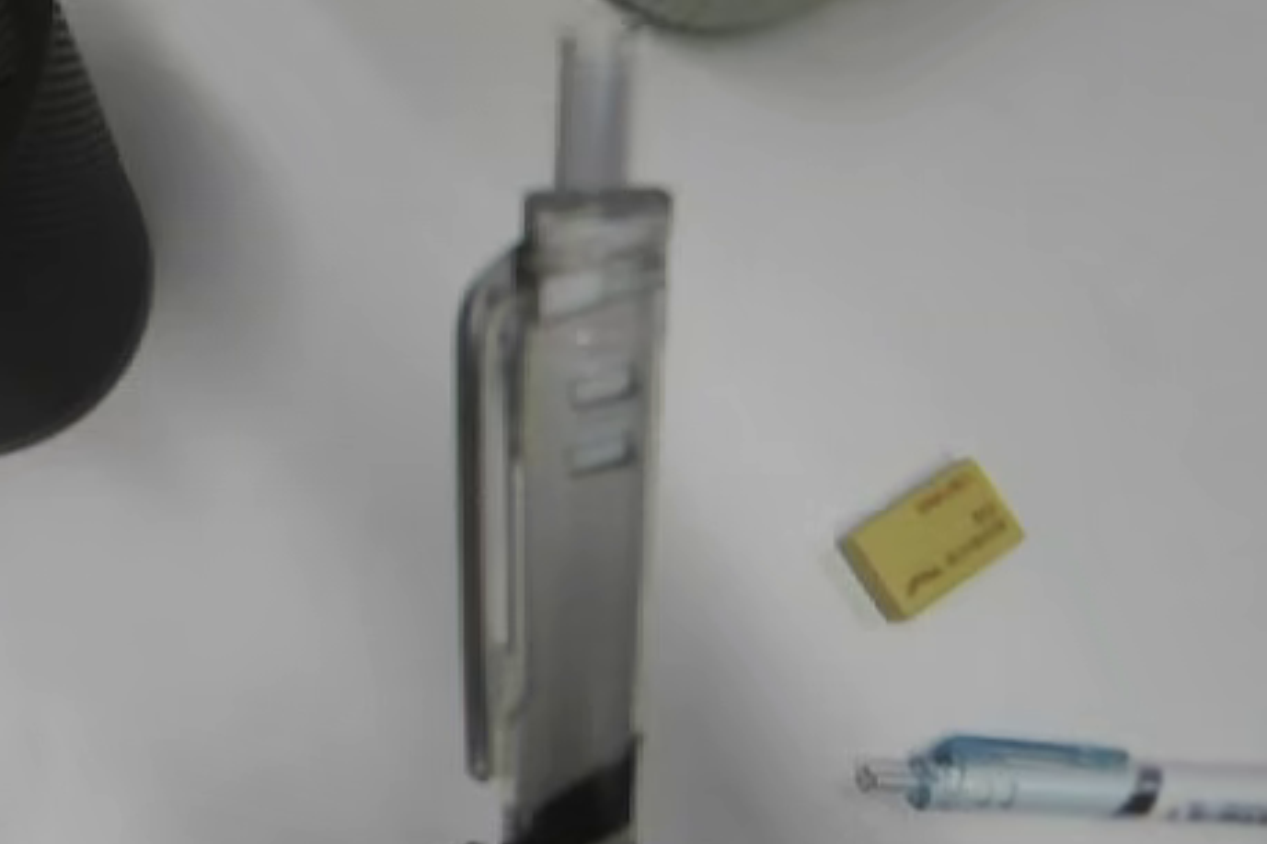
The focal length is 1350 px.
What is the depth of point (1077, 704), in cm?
28.3
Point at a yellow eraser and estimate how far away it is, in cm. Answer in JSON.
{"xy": [948, 530], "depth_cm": 27.7}
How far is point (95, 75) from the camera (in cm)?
27.0
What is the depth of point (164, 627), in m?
0.261
